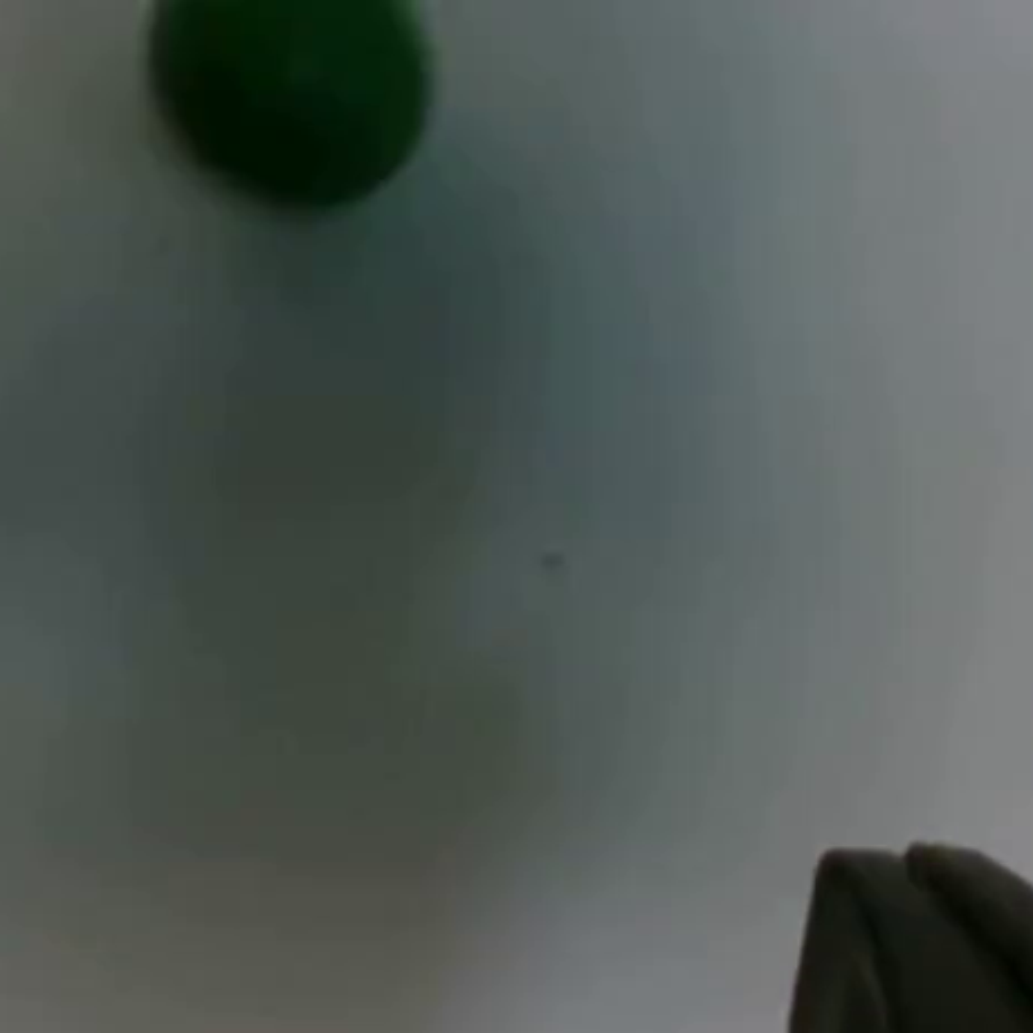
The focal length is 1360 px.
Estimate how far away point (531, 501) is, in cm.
23.7
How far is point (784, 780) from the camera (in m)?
0.235
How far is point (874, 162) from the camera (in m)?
0.245
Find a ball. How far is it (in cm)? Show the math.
Pixel: (290, 93)
Edges: (158, 105), (430, 105)
Apparent size = 430 - 158 = 272 px
Physical size ≈ 4.4 cm
Distance from the camera = focal length × physical size / apparent size = 1360 × 4.4 / 272 = 22.0 cm
